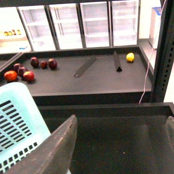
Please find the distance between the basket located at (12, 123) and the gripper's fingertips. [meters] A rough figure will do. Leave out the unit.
0.37
